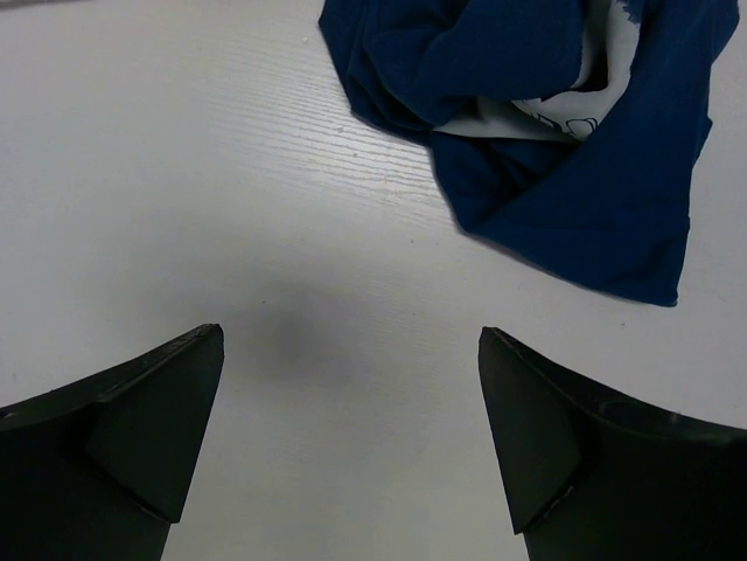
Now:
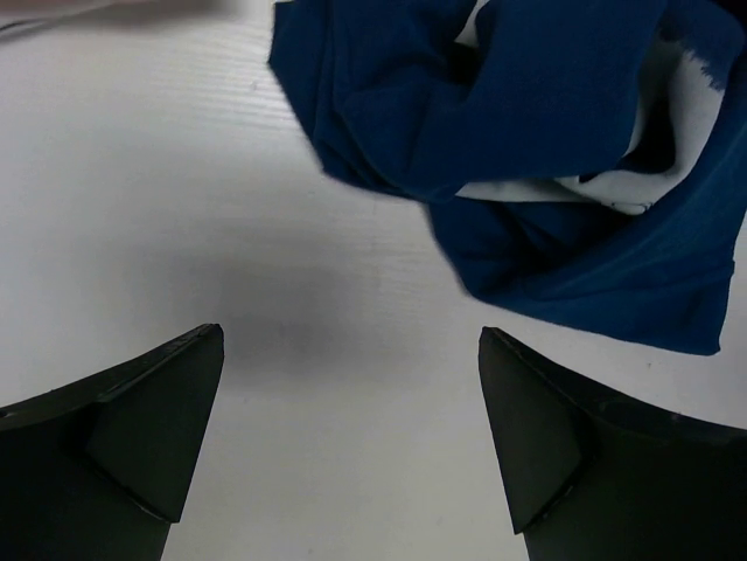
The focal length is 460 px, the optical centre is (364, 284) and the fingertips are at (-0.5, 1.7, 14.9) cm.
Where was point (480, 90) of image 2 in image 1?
[463, 18]
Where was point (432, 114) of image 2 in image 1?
[431, 41]
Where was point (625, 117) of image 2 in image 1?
[568, 38]
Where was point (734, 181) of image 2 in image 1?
[669, 106]
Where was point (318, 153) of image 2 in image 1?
[348, 94]
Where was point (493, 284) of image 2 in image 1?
[481, 218]
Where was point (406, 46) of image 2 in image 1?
[419, 1]
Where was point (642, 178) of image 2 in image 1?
[586, 95]
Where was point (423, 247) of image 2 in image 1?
[426, 182]
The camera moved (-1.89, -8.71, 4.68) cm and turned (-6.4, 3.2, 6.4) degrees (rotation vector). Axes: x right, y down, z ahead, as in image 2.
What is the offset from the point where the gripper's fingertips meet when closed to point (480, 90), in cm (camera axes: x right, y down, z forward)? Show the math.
Match in image 1: (463, 18)
Lens distortion: small
Corrected for the turn = (463, 18) rotated by (6.4, -3.2, -6.4) degrees = (408, -62)
Parallax in y = -62 - 90 = -152 px
Pixels from centre = -62 - 284 = -346 px
Depth = (focal length * move down - pixels from centre * move ahead) / parallax = (460 * (-8.71) - (-346) * 4.68) / (-152) = (-4006.6 - (-1619.28)) / (-152) = -2387.32 / (-152) = 15.7 cm
Right of the camera = (x - centre x) * depth / focal length = (480 - 364) * 15.7 / 460 = 4.0 cm
Down from the camera = (y - centre y) * depth / focal length = (90 - 284) * 15.7 / 460 = -6.6 cm
Offset = (right, down, depth) - fingertips = (4.0, -6.6, 15.7) - (-0.5, 1.7, 14.9) = (4.5, -8.3, 0.8) cm
Between the fingers? no
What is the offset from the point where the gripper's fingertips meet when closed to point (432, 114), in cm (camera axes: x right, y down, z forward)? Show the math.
Match in image 1: (431, 41)
Lens distortion: small
Corrected for the turn = (431, 41) rotated by (6.4, -3.2, -6.4) degrees = (377, -33)
Parallax in y = -33 - 114 = -147 px
Pixels from centre = -33 - 284 = -317 px
Depth = (focal length * move down - pixels from centre * move ahead) / parallax = (460 * (-8.71) - (-317) * 4.68) / (-147) = (-4006.6 - (-1483.56)) / (-147) = -2523.04 / (-147) = 17.2 cm
Right of the camera = (x - centre x) * depth / focal length = (432 - 364) * 17.2 / 460 = 2.5 cm
Down from the camera = (y - centre y) * depth / focal length = (114 - 284) * 17.2 / 460 = -6.4 cm
Offset = (right, down, depth) - fingertips = (2.5, -6.4, 17.2) - (-0.5, 1.7, 14.9) = (3.0, -8.1, 2.3) cm
Between the fingers? no
